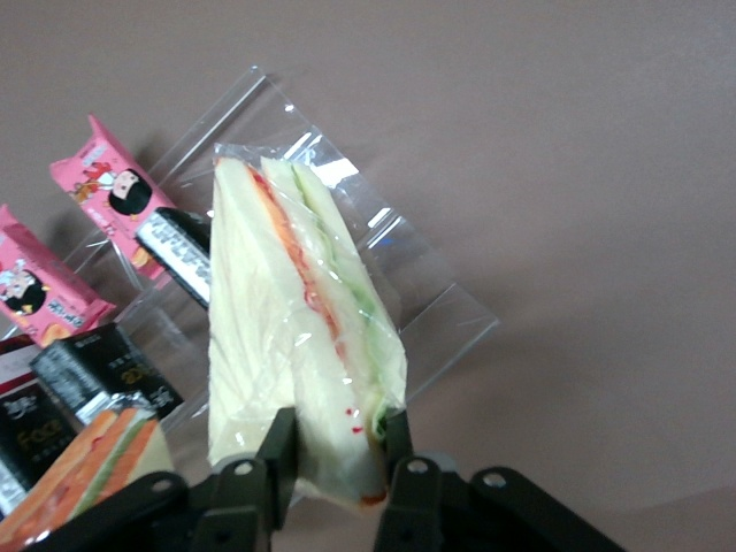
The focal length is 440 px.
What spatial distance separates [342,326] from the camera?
0.482 ft

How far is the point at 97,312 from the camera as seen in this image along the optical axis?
33.2 centimetres

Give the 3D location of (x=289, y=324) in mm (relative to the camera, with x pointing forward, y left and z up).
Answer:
(142, 27, -15)

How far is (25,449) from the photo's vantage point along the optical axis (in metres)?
0.263

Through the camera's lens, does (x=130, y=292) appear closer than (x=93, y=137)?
No

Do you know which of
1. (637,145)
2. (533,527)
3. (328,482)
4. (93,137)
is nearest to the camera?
(533,527)

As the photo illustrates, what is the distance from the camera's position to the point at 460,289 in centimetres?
37.1

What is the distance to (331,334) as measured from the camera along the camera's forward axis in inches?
5.63

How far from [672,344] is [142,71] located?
0.499 meters

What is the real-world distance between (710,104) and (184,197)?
435mm

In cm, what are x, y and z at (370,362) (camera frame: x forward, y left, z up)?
(14.4, 0.1, -2.8)

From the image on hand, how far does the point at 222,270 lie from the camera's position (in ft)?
0.534

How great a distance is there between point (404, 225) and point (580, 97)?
175mm

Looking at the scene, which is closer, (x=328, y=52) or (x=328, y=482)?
(x=328, y=482)

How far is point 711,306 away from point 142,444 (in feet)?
1.391

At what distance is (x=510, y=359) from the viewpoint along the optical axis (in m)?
0.374

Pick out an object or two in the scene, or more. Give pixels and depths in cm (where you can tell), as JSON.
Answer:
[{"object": "sandwich", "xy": [297, 328], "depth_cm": 14.1}, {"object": "stepped acrylic stand", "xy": [380, 246]}]

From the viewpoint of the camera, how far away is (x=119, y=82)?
371 millimetres
